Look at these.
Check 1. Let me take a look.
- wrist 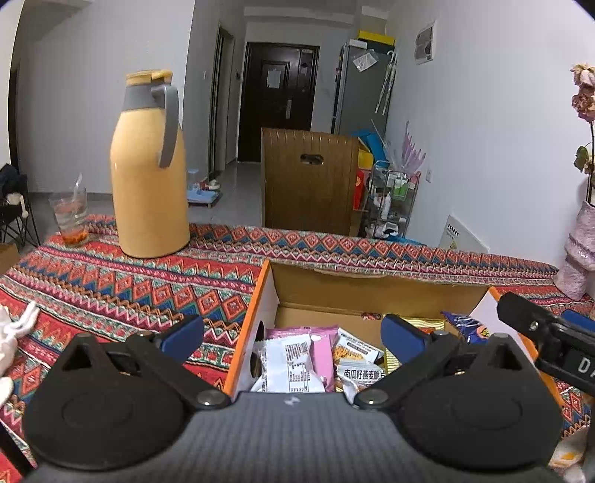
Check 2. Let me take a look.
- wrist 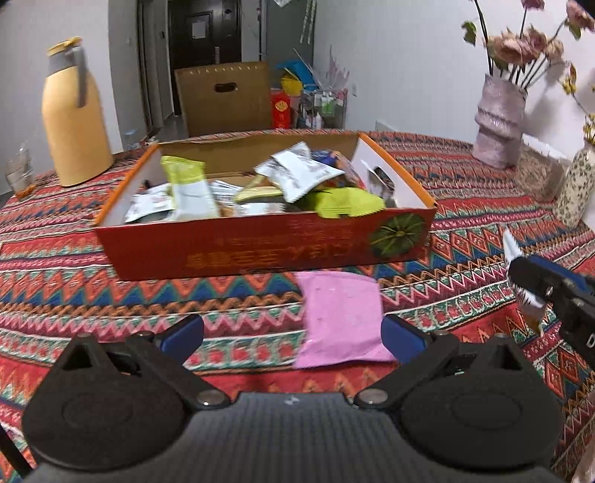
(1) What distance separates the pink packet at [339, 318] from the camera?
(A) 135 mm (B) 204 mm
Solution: B
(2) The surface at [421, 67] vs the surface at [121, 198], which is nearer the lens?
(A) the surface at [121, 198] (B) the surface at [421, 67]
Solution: A
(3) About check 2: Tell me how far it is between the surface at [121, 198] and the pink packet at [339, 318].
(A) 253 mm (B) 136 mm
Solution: A
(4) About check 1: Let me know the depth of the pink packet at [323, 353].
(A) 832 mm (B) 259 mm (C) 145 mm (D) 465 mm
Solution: B
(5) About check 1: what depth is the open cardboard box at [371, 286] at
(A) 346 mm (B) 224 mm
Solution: A
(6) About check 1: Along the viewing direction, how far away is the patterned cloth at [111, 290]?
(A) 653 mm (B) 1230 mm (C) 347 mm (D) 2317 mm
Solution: C
